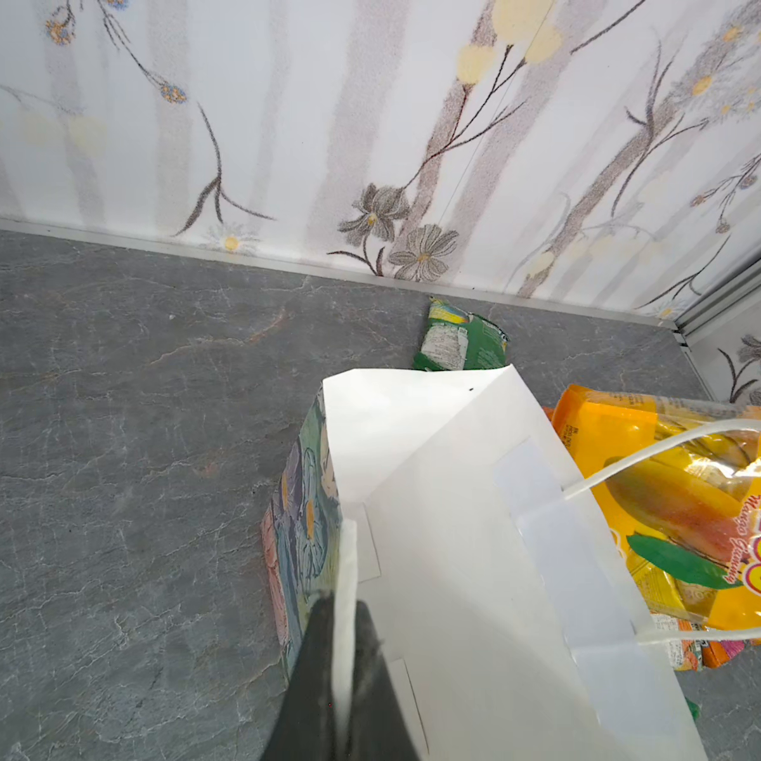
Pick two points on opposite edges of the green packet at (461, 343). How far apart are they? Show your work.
Actual span ≈ 12.1 cm
Edges: (425, 333), (506, 356)
Span in the image = √((506 - 425)² + (356 - 333)²) = 84 px
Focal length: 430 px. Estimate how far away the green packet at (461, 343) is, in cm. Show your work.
Depth = focal length · actual span / span in the image = 430 · 12.1 / 84 = 61.9 cm
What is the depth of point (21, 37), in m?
0.385
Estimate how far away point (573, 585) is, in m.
0.217
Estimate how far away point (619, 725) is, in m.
0.191
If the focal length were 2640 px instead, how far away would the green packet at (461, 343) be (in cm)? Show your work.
Depth = focal length · actual span / span in the image = 2640 · 12.1 / 84 = 380.3 cm
